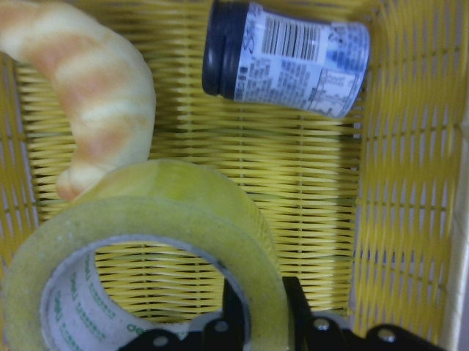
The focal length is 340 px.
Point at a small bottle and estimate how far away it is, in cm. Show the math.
Location: (286, 59)
Opposite edges: (205, 45), (365, 72)
Size in the image = √((365 - 205)² + (72 - 45)²) = 162 px
Actual size ≈ 7.6 cm
Distance = focal length × actual size / size in the image = 340 × 7.6 / 162 = 16.0 cm
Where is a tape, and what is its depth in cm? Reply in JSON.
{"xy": [146, 219], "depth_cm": 11.1}
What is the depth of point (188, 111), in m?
0.210
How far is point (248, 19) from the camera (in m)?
0.157
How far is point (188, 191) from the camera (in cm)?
12.1
